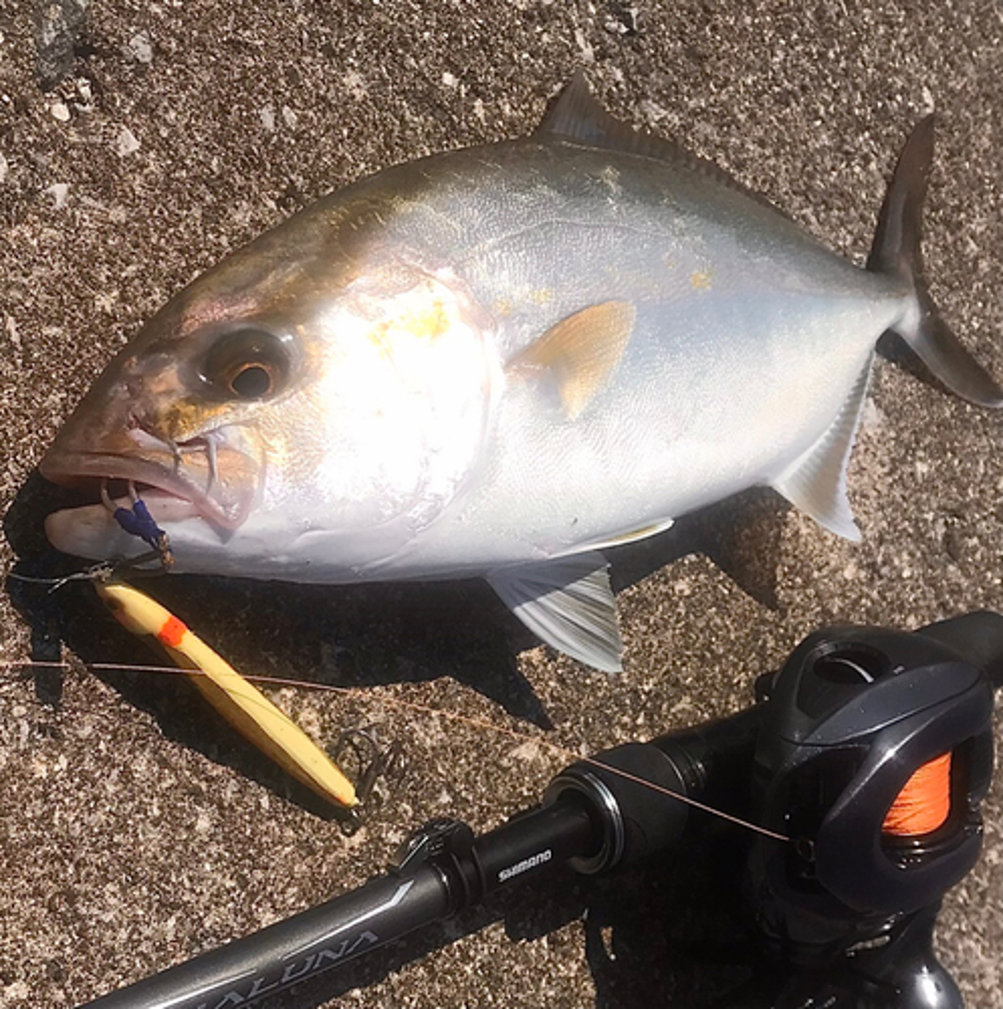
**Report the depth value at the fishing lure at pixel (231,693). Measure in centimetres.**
45.9

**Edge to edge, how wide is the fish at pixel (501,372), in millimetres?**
143

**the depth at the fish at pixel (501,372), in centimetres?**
45.5

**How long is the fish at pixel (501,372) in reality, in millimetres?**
258

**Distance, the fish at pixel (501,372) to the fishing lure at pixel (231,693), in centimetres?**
11.9

